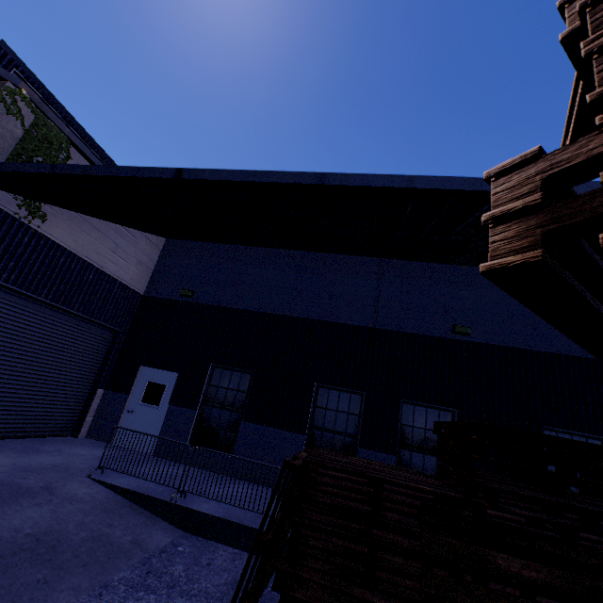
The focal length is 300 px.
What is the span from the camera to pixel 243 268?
36.4ft

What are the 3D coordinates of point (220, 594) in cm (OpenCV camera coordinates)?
(-108, 395, 405)

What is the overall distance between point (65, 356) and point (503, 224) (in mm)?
11146

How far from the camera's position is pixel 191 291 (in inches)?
429

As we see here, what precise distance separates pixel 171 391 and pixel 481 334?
983cm

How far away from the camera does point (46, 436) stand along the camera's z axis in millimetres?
8641

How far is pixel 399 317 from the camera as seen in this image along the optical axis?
9.51m

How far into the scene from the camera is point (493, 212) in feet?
3.36

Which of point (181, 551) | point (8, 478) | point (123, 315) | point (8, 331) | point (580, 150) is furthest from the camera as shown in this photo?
point (123, 315)

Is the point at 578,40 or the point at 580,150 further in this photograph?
the point at 578,40

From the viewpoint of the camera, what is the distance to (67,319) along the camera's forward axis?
29.0ft

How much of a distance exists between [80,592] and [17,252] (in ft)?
23.7

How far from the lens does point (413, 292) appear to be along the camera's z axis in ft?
31.9

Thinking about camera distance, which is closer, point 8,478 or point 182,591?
point 182,591

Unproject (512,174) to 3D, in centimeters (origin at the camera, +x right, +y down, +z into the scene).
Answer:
(72, -43, 103)

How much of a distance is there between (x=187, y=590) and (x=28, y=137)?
9675 millimetres

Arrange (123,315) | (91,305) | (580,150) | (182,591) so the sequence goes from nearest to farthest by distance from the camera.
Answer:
1. (580,150)
2. (182,591)
3. (91,305)
4. (123,315)

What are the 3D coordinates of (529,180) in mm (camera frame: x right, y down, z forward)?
(737, -392, 977)

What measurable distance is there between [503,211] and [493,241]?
4.0 inches

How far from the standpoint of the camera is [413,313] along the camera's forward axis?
9.48m

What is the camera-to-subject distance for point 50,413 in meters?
8.67

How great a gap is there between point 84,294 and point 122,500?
19.7 ft

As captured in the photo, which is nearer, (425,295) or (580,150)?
(580,150)
